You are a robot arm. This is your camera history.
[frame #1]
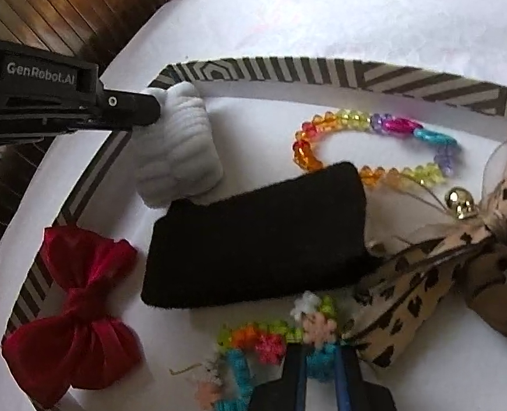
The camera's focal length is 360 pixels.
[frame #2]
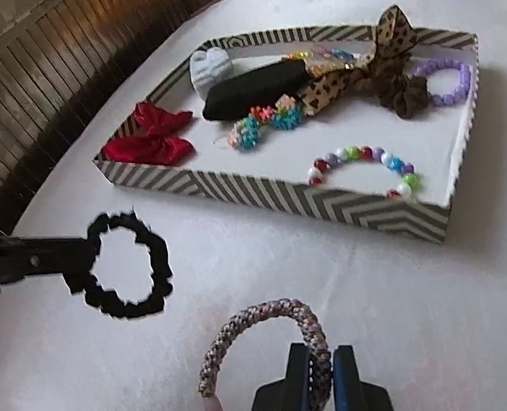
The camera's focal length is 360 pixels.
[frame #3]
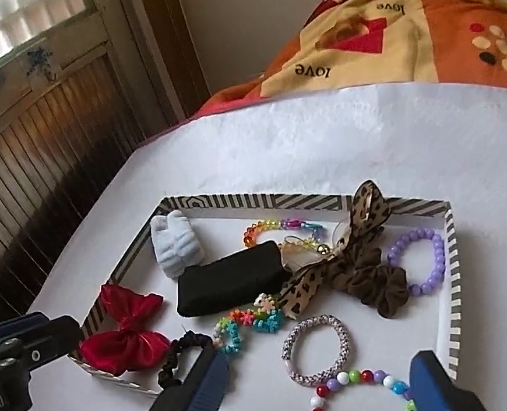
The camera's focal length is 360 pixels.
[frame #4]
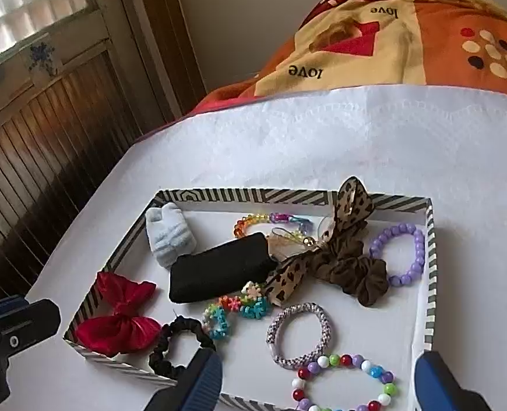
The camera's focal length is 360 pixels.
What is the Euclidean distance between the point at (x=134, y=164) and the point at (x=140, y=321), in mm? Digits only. 334
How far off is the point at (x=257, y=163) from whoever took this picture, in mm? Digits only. 478
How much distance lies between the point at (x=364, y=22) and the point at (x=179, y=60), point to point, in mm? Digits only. 464
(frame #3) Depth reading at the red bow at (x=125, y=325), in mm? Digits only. 312
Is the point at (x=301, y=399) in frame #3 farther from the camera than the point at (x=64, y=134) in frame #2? no
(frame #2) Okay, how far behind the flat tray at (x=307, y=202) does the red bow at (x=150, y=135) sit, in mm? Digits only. 125
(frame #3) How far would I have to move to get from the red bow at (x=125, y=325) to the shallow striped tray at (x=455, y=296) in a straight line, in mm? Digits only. 293
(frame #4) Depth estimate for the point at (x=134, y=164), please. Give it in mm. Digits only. 591
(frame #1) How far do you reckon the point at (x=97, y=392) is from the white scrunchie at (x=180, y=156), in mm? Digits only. 138
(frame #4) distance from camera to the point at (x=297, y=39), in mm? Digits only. 644
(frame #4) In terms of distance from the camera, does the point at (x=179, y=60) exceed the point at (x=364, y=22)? yes
